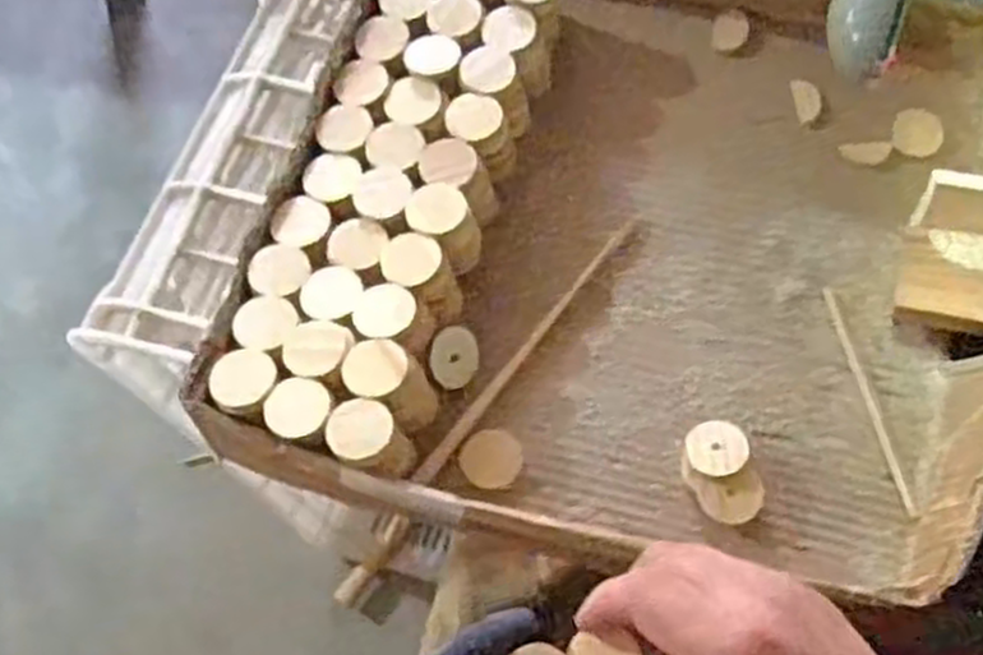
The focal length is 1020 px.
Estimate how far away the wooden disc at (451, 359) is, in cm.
60.2
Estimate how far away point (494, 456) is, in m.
0.587
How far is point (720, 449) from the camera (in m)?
0.570
